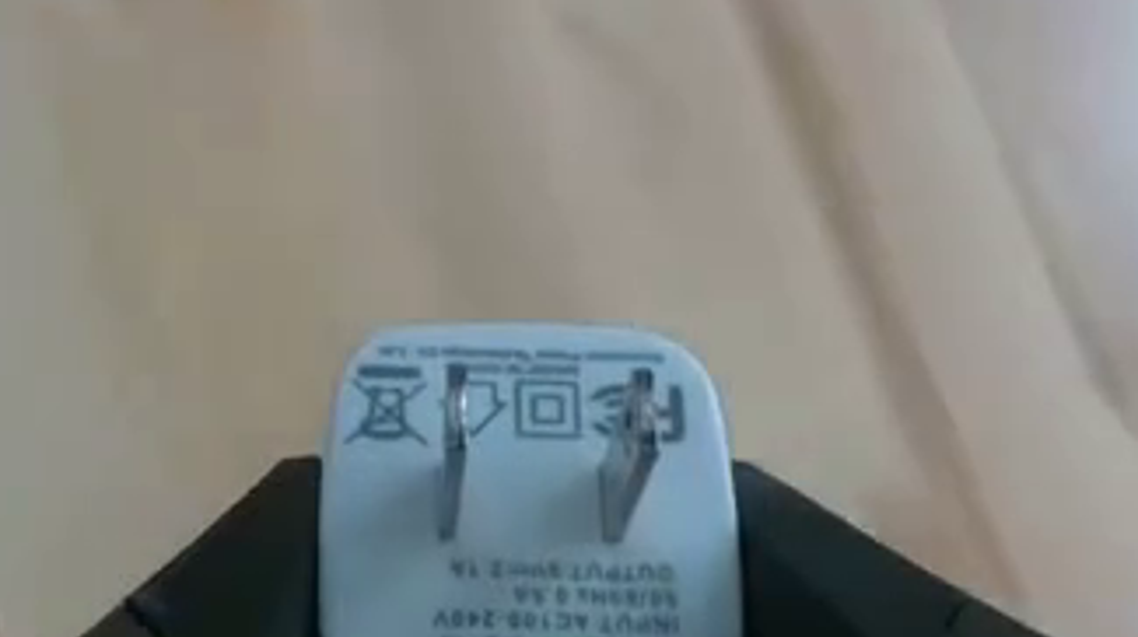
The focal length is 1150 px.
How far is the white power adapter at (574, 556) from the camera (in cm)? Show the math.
Physical size ≈ 3.2 cm
Opposite edges: (320, 556), (737, 556)
Size in the image = 737 - 320 = 417 px
Depth = focal length × physical size / size in the image = 1150 × 3.2 / 417 = 8.8 cm
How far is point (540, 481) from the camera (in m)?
0.089
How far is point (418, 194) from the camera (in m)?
0.213
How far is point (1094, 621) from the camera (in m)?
0.217
